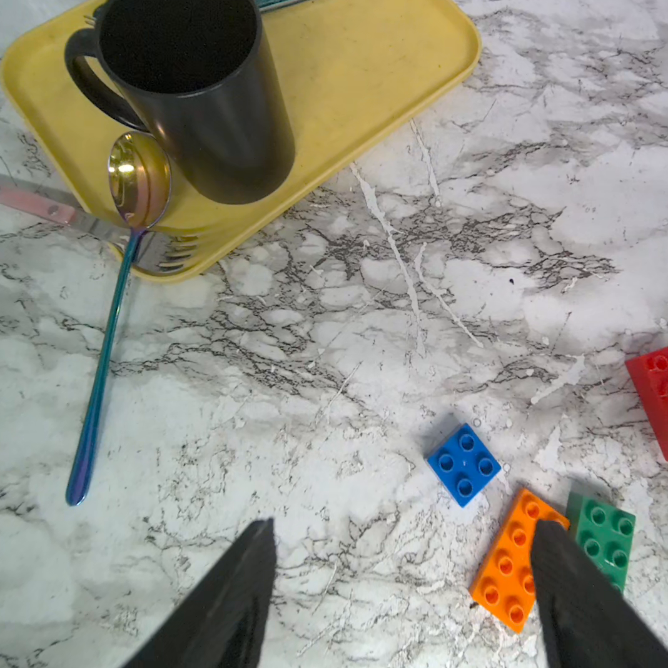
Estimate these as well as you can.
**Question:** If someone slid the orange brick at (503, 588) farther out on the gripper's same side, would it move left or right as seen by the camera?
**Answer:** Right

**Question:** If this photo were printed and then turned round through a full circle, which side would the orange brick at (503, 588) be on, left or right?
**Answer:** Right

